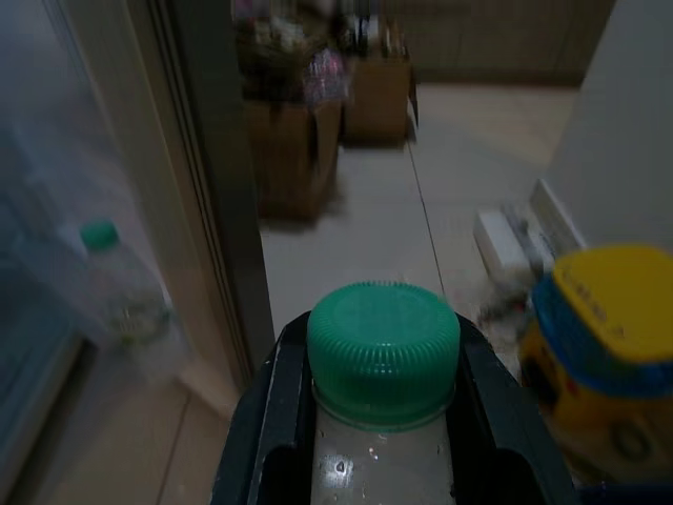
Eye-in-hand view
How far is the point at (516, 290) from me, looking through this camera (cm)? 101.8 cm
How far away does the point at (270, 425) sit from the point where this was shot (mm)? 67 mm
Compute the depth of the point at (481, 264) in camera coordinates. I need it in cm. 114.9 cm
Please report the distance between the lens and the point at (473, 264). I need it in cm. 114.9 cm
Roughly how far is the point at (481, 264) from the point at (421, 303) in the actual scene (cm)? 113.8 cm
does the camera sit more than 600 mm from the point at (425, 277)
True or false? true
